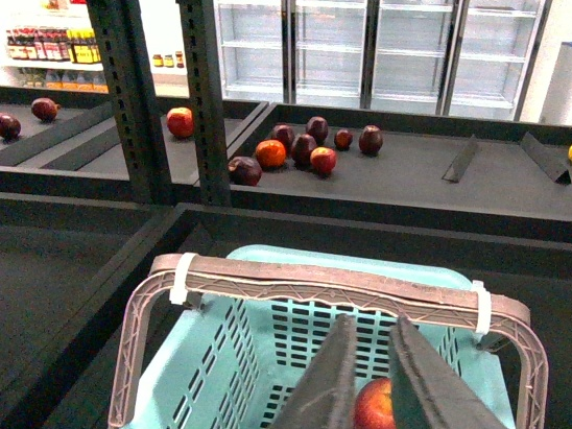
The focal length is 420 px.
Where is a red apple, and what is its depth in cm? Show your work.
Position in the image: (324, 158)
Endpoints: (318, 174), (326, 148)
Apparent size = √((326 - 318)² + (174 - 148)²) = 27 px
Actual size ≈ 7.7 cm
Depth = focal length · actual size / apparent size = 420 · 7.7 / 27 = 119.8 cm
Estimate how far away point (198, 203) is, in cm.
98.6
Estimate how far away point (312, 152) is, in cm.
121.0
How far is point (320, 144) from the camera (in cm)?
140.5
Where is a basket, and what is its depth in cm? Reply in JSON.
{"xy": [231, 363], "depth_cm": 47.0}
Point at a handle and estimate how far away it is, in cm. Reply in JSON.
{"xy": [214, 276], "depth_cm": 28.9}
